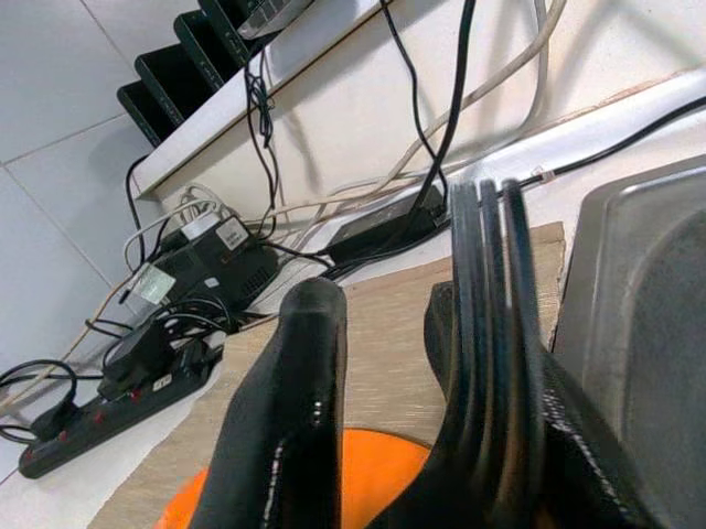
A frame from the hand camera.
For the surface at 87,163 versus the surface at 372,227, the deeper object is the surface at 87,163.
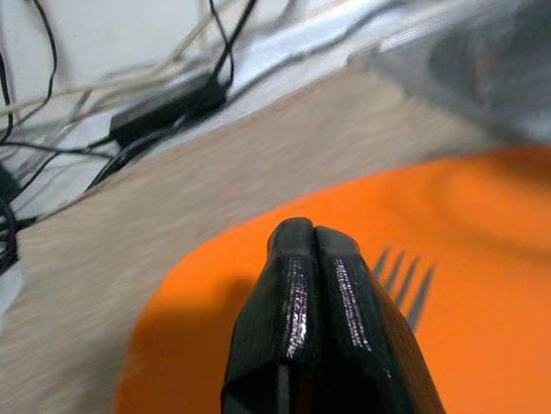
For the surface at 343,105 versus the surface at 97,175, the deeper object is the surface at 97,175.
